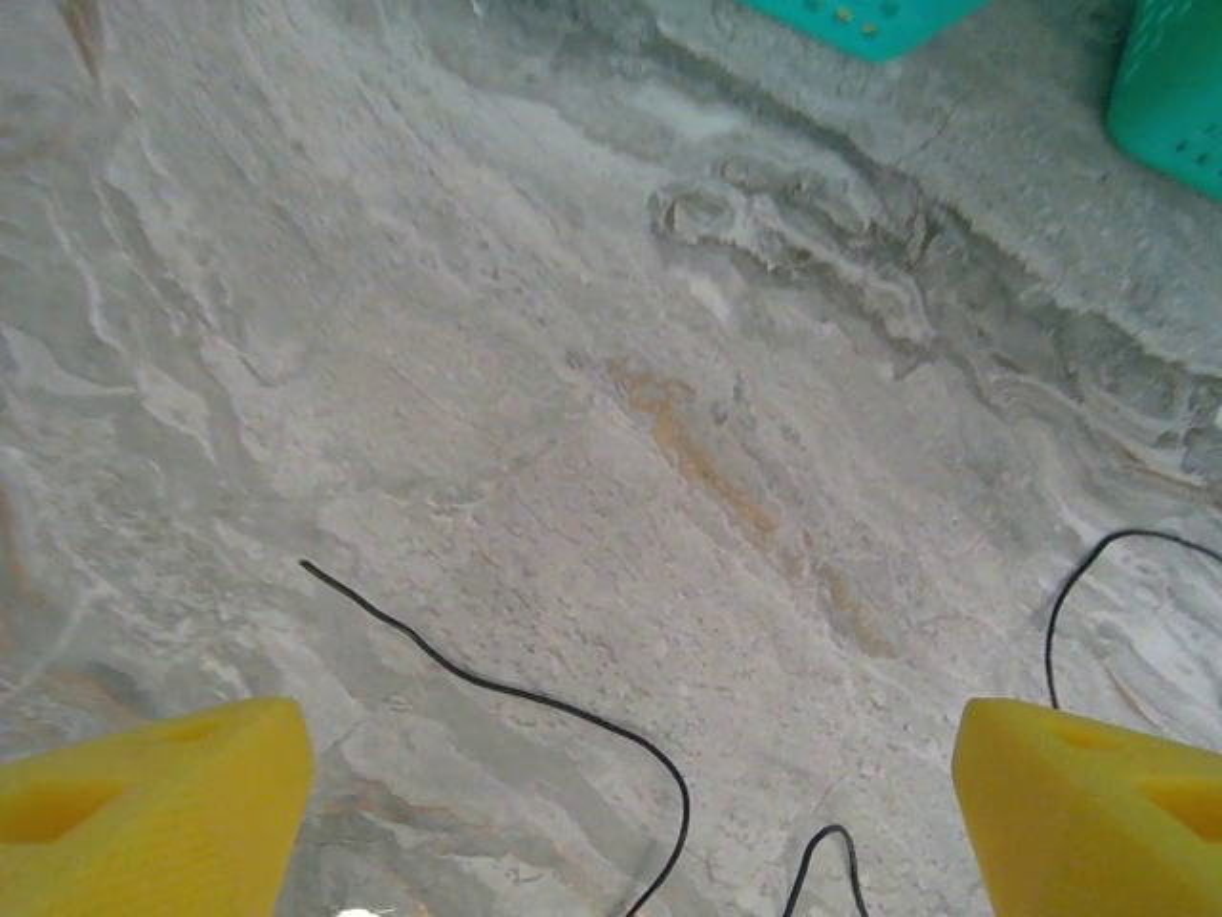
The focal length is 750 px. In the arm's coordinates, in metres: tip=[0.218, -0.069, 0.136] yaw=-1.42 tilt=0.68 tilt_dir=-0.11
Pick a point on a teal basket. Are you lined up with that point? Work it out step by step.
Teal basket: pixel (1165, 109)
Where the gripper would land if lowered vertically: (543, 671)
Gap right in the picture ~ 0.200 m
Gap up in the picture ~ 0.180 m
Picture right, in the arm's axes = (cos(yaw), sin(yaw)) = (cos(-1.42), sin(-1.42)) = (0.150, -0.989)
Picture up, in the arm's axes = (-sin(yaw), cos(yaw)) = (0.989, 0.150)
Move = gap right * picture right + gap up * picture up = 0.200 * (0.150, -0.989) + 0.180 * (0.989, 0.150) = (0.208, -0.171) m
Target = tip + move = (0.218, -0.069) + (0.208, -0.171) = (0.426, -0.240) m
Length of the move = sqrt(0.208**2 + (-0.171)**2) = 0.269 m
Lined up (within 0.02 m)? 0.269 >= 0.02, so no
